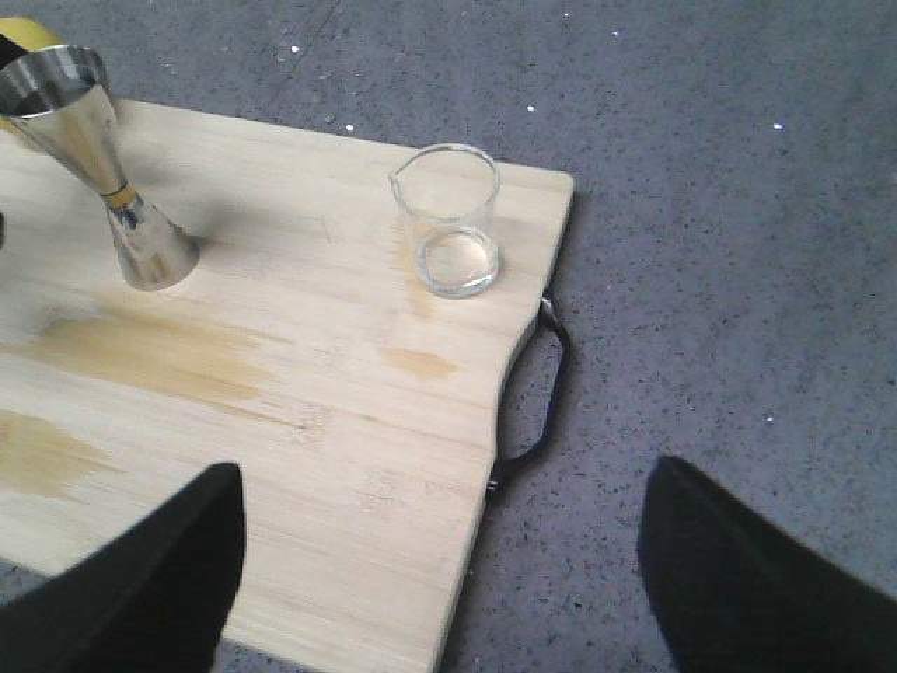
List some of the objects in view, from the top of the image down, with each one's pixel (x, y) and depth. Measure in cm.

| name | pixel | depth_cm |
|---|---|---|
| yellow object | [25, 32] | 39.2 |
| silver metal jigger | [58, 97] | 28.0 |
| small glass beaker | [444, 194] | 38.7 |
| wooden tray | [355, 403] | 31.0 |

